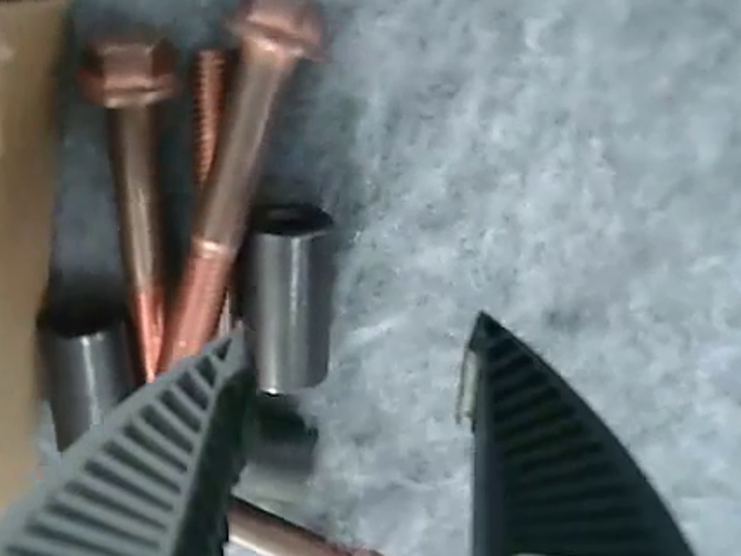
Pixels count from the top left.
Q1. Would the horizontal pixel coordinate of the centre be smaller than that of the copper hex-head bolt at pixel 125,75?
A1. no

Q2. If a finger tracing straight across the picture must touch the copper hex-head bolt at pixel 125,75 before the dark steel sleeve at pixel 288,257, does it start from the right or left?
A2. left

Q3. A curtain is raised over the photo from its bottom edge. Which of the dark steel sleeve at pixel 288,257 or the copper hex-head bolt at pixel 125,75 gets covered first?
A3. the dark steel sleeve

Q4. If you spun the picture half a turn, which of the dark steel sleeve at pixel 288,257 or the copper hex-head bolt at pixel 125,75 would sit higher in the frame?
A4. the dark steel sleeve

